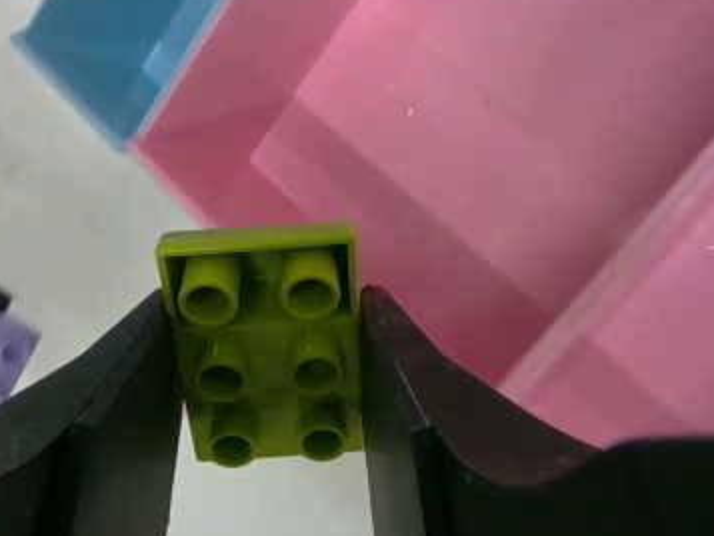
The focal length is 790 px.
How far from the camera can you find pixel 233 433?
141 mm

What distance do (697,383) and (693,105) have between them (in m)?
0.089

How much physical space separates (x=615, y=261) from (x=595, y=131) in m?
0.080

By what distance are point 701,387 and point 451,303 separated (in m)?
0.086

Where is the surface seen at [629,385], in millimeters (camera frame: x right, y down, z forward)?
(89, 38, 271)

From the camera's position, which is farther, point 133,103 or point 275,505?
point 275,505

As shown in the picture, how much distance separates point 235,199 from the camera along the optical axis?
0.289 m

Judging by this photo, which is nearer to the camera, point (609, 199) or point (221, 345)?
point (221, 345)

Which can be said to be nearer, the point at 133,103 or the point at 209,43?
the point at 209,43

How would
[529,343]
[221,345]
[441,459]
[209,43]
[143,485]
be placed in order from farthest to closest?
[529,343], [209,43], [221,345], [143,485], [441,459]

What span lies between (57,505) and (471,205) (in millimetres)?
236

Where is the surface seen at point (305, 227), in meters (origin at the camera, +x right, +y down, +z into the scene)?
(-0.009, -0.007, 0.135)

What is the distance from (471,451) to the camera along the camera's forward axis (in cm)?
7.6

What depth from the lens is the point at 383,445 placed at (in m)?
0.107

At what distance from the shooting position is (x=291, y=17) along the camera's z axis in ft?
0.924

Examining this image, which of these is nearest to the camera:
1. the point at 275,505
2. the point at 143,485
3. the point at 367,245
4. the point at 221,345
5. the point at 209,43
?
the point at 143,485

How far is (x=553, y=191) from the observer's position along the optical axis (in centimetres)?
27.8

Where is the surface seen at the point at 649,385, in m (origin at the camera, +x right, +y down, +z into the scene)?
(0.095, 0.038, 0.268)

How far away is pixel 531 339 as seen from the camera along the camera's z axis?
0.283m

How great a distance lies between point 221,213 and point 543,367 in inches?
4.57

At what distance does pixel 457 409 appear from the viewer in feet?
0.294

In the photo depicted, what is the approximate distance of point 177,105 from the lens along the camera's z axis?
26.8cm

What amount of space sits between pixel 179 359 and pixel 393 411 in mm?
52
